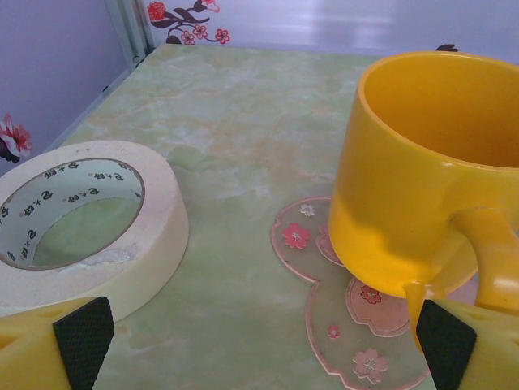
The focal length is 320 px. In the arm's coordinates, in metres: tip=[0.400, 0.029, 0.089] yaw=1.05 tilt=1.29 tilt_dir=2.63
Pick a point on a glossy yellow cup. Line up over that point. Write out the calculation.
Glossy yellow cup: at (424, 213)
Where the gripper would land: (265, 371)
Offset right in the picture ≈ 0.057 m
Offset up in the picture ≈ 0.029 m
Picture right, in the arm's axes = (cos(yaw), sin(yaw)) = (cos(1.05), sin(1.05)) = (0.498, 0.867)
Picture up, in the arm's axes = (-sin(yaw), cos(yaw)) = (-0.867, 0.498)
Move = offset right * picture right + offset up * picture up = 0.057 * (0.498, 0.867) + 0.029 * (-0.867, 0.498) = (0.003, 0.064) m
New position = tip + move = (0.400, 0.029) + (0.003, 0.064) = (0.403, 0.093) m
Distance to move = sqrt(0.003^2 + 0.064^2) = 0.064 m
Lined up already (within 0.02 m)? 0.064 >= 0.02, so no
